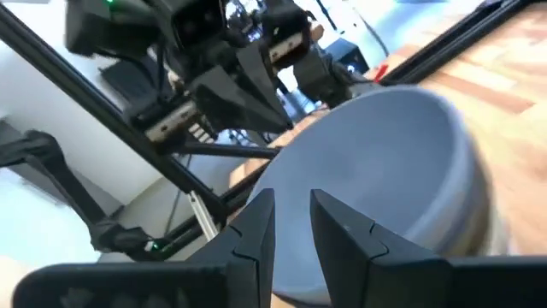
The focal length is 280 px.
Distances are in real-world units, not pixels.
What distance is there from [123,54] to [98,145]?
4.047 metres

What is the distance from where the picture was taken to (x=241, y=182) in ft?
2.232

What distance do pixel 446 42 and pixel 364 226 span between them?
626 mm

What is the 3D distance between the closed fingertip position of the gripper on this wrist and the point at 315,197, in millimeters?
11

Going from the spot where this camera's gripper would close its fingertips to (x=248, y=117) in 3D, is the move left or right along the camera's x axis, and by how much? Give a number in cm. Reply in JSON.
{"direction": "left", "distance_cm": 2.9}

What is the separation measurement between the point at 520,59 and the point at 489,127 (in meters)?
0.144

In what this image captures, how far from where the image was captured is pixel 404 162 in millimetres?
199

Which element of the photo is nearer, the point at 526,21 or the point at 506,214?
the point at 506,214

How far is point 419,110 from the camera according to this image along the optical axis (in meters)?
0.173

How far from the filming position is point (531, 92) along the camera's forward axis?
0.368 metres

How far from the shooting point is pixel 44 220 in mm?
3252

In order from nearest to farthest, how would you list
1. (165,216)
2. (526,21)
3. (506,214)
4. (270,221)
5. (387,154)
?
(270,221) < (387,154) < (506,214) < (526,21) < (165,216)

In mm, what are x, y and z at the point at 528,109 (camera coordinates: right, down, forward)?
(330, -56, 354)

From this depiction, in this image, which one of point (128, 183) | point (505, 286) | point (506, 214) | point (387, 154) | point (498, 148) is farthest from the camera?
point (128, 183)

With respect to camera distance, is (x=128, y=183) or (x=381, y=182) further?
(x=128, y=183)

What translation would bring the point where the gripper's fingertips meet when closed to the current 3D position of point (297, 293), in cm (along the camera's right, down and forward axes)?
(0.1, 4.6, 1.7)

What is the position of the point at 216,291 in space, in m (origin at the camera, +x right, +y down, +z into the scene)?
(-0.007, 0.017, 0.035)

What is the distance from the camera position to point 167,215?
3063 millimetres

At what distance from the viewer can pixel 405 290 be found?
0.048 meters

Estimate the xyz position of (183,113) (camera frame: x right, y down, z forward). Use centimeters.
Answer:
(-7.3, -3.2, 23.0)

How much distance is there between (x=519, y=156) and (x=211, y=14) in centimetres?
36.9

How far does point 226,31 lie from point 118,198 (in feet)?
14.347

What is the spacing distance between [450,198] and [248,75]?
16.2cm

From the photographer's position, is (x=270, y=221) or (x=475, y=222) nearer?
(x=270, y=221)

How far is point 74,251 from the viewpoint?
3.322 meters

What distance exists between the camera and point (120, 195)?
155.61 inches

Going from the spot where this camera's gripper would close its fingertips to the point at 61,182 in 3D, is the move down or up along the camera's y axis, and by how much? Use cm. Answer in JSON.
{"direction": "down", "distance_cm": 5.5}
